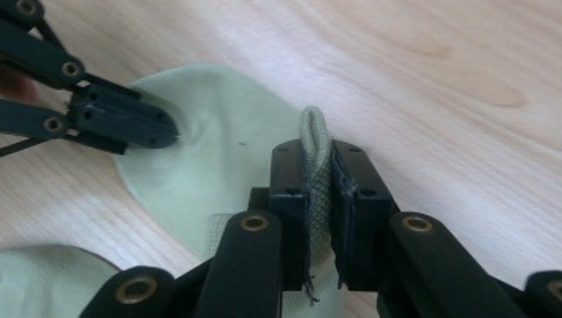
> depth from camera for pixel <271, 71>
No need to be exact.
Approximately 0.17 meters.
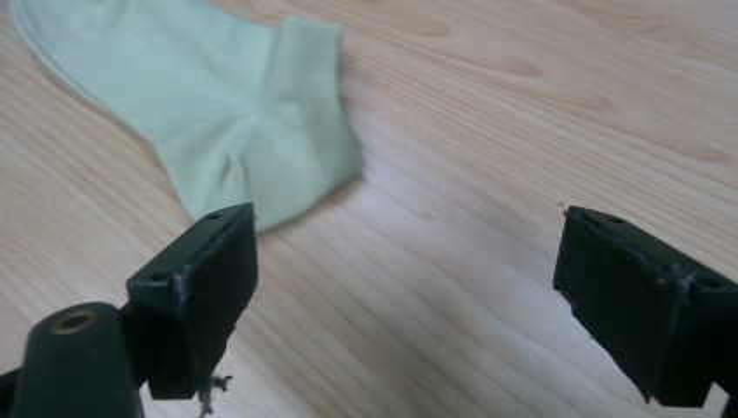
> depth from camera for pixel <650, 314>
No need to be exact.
Approximately 0.07 meters.
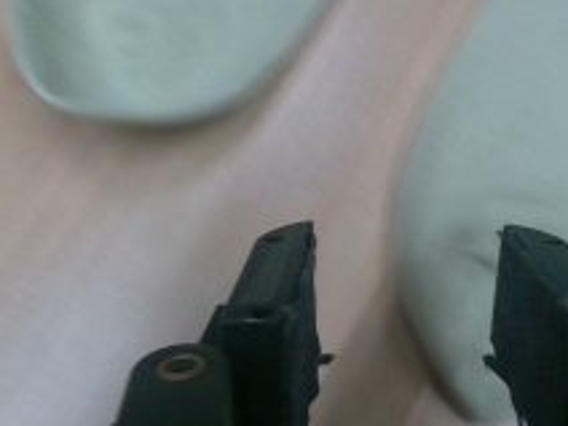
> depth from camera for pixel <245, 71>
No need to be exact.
Approximately 0.16 meters.
